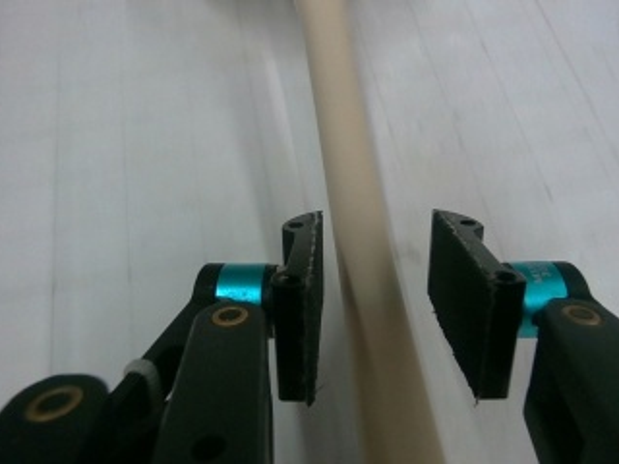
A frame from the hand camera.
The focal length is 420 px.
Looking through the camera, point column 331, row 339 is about thirteen centimetres away.
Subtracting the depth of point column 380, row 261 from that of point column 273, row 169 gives four centimetres.
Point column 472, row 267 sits eight centimetres from the camera.
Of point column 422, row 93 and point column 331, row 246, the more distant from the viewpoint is point column 422, row 93.
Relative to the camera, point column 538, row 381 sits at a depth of seven centimetres.
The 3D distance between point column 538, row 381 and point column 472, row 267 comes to two centimetres.
